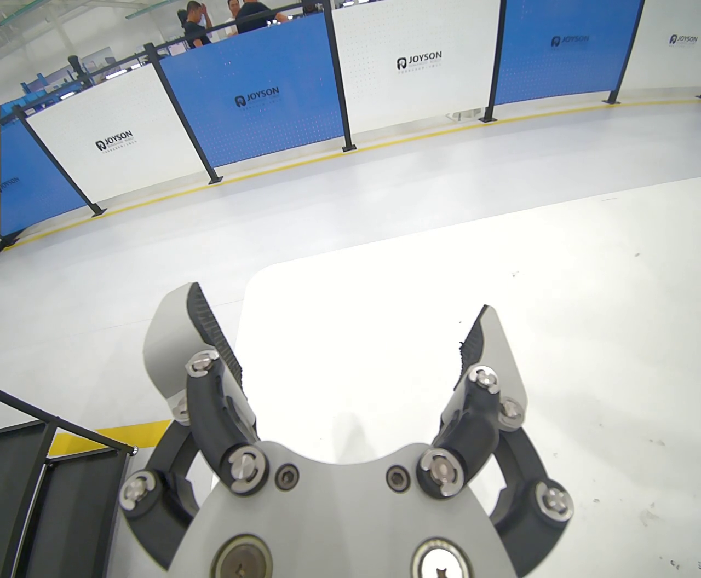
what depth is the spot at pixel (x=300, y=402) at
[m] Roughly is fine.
0.28 metres
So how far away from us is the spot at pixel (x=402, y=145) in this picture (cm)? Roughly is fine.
241 centimetres
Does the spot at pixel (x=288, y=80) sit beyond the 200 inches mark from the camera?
No
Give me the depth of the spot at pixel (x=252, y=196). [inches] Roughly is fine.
87 inches
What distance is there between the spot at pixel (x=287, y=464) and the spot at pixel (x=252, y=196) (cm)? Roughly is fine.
244 centimetres
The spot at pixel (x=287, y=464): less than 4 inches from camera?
Yes
